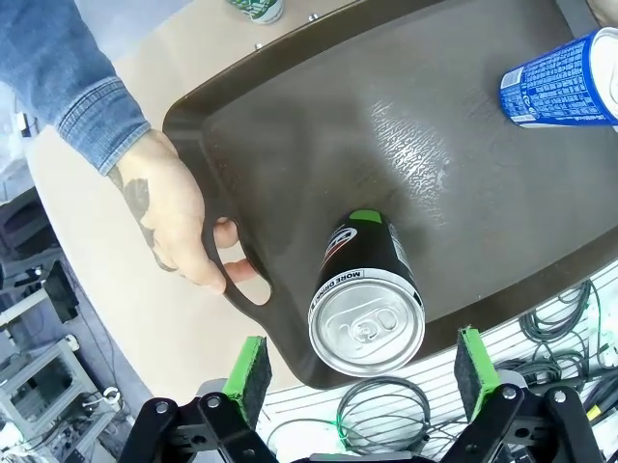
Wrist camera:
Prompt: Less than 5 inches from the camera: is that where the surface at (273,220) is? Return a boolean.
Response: False

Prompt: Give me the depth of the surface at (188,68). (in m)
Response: About 0.422 meters.

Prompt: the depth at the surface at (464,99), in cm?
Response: The camera is 25.2 centimeters from the surface at (464,99).

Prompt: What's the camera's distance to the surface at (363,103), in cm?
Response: About 26.9 centimeters from the camera.

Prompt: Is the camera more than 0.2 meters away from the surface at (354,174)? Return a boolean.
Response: True

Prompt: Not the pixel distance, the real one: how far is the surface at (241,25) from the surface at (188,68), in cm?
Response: About 9.3 centimeters, straight-line.

